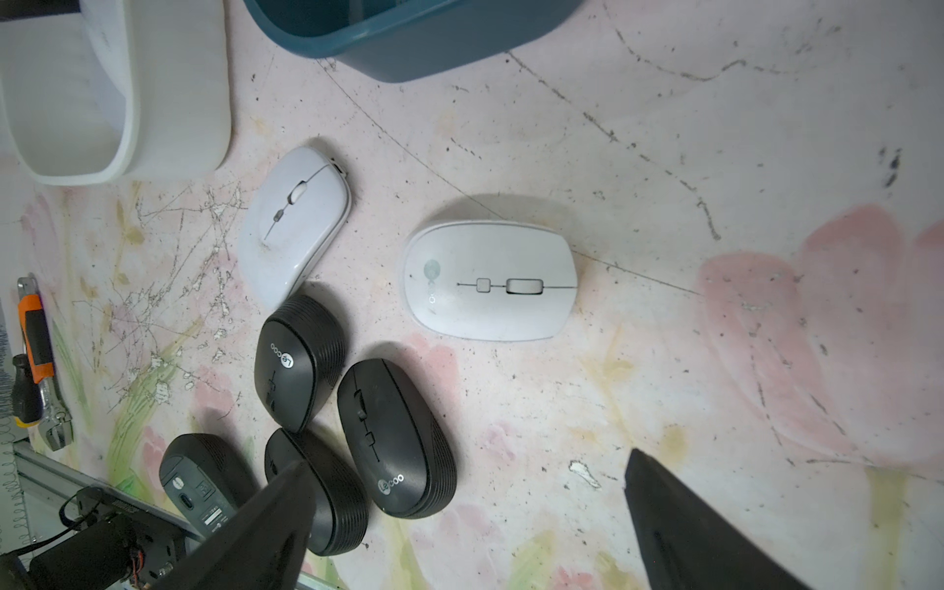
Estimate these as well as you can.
Would sliding the broad white mouse at x=490, y=281 a little rightward in the image bring it nearer to the slim white mouse at x=293, y=226?
no
To crop the slim white mouse at x=293, y=226 out of this picture while leaving the broad white mouse at x=490, y=281 in, which edge, left or right, should the crop come from?
left
